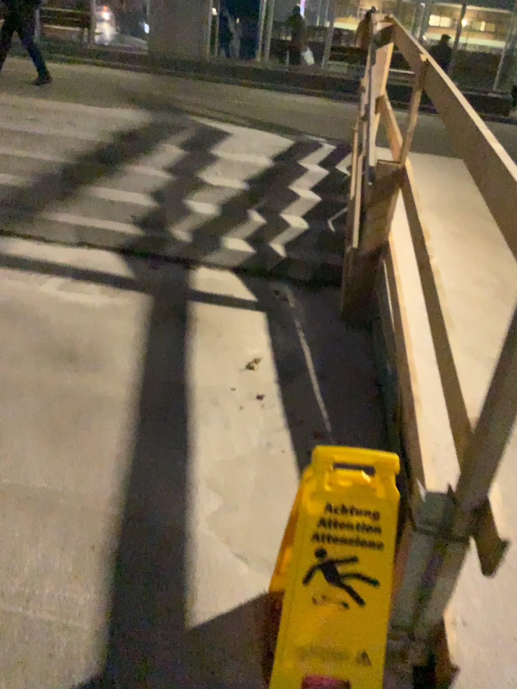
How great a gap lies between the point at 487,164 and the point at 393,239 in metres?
1.67

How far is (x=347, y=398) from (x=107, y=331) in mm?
1365

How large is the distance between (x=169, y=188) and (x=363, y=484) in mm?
3905

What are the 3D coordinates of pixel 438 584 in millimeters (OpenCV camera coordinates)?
(418, 569, 1332)

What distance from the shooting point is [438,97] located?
7.58 ft

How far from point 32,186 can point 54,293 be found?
1.78m

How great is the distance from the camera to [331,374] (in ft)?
9.97

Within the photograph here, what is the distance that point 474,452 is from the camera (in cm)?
121

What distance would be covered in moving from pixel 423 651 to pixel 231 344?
2063 millimetres

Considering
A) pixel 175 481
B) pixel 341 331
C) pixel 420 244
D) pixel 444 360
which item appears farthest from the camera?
pixel 341 331

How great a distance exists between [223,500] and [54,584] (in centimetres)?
63

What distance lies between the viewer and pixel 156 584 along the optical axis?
1.69 m

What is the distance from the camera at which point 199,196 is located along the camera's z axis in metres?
4.70

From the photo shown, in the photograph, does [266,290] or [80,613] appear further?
[266,290]

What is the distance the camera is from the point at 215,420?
2547mm

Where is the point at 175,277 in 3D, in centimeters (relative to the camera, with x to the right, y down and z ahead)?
(-58, -42, 409)

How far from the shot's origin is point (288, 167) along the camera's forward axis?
498 cm

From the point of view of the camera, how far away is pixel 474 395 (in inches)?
97.0

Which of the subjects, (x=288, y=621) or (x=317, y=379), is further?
(x=317, y=379)

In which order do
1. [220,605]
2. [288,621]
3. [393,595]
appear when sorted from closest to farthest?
[288,621] → [393,595] → [220,605]

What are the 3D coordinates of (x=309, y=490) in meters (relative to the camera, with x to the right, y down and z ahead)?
(0.13, 0.37, 1.39)

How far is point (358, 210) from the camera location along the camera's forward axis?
12.9 feet

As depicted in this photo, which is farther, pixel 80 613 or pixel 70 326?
pixel 70 326
